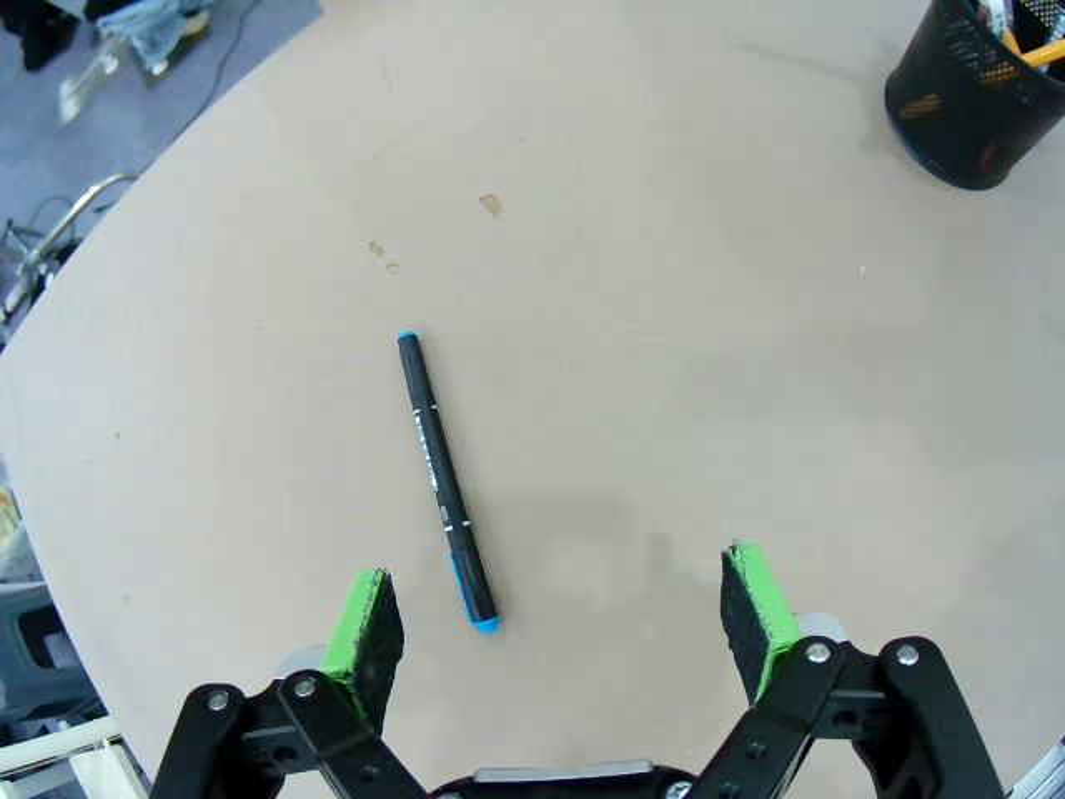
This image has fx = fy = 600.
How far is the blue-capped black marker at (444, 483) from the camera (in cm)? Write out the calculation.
Physical size: about 13.0 cm
Opposite edges: (401, 334), (487, 631)
Size in the image = sqrt((487 - 401)^2 + (631 - 334)^2) = 309 px
Distance = focal length * physical size / size in the image = 600 * 13.0 / 309 = 25.2 cm
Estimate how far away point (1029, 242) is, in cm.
21.8
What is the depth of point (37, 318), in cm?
31.4
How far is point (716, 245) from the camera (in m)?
0.245
